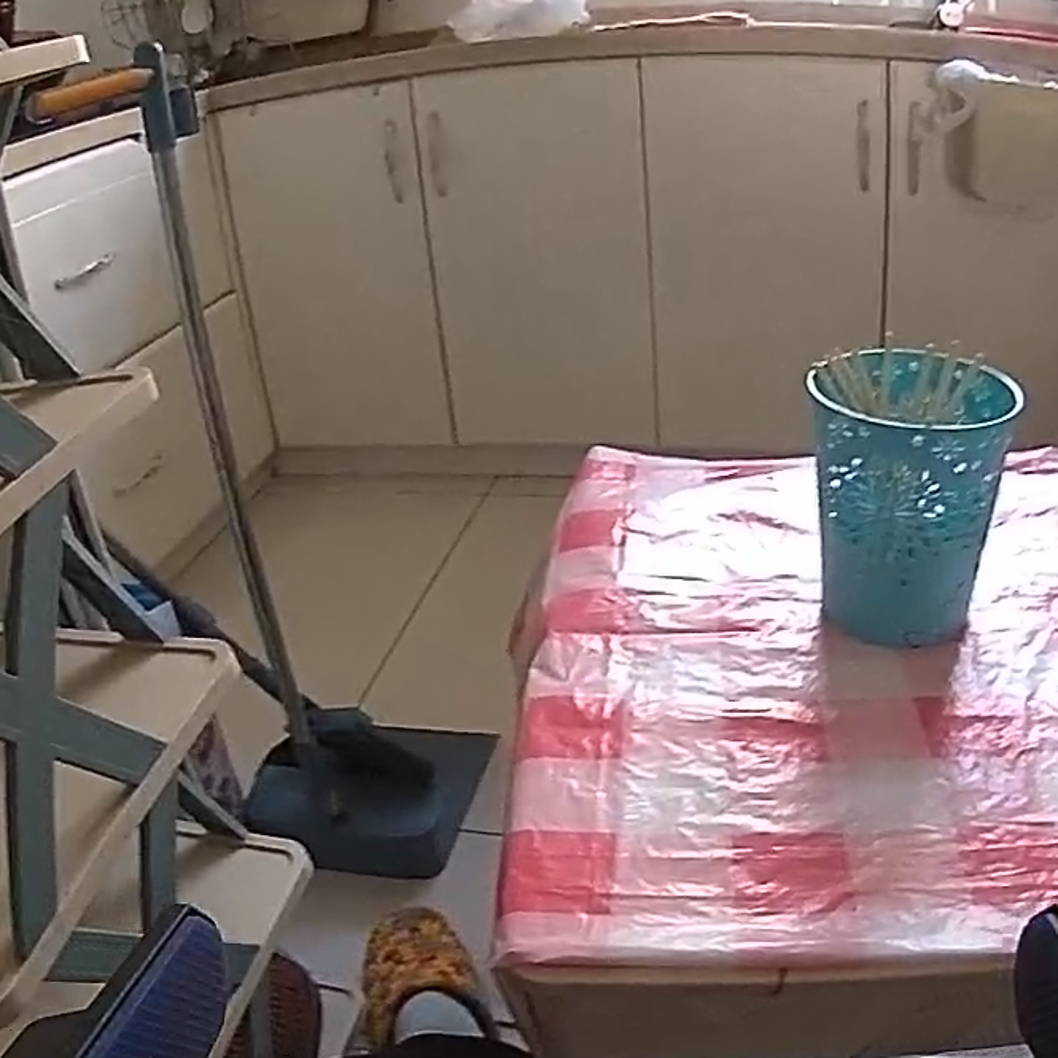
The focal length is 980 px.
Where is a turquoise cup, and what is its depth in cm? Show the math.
Position in the image: (912, 505)
Edges: (816, 475), (991, 519)
Apparent size = √((991 − 816)² + (519 − 475)²) = 180 px
True size ≈ 10.9 cm
Distance = focal length × true size ÷ apparent size = 980 × 10.9 ÷ 180 = 59.3 cm
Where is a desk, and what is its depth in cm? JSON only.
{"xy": [941, 863], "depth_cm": 45.7}
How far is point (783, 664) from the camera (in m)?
0.599
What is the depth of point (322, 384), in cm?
170.3
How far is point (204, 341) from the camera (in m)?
0.689
